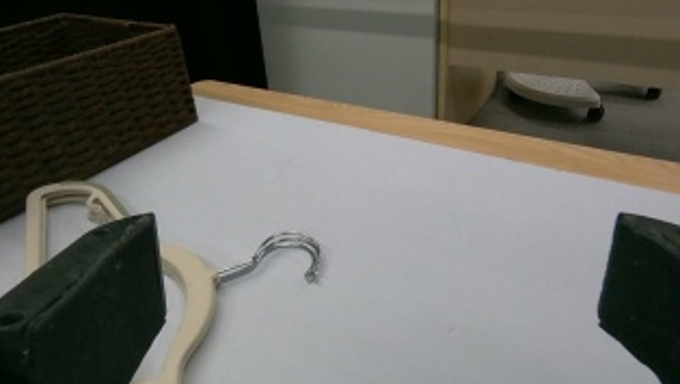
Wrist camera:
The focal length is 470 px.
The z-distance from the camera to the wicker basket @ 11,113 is 0.43 m.
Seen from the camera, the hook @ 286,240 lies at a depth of 0.39 m.
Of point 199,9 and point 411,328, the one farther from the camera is point 199,9.
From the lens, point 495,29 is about 1.45 m away.
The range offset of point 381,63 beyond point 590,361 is 1.39 m.
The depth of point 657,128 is 1.72 m.
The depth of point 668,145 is 1.61 m.
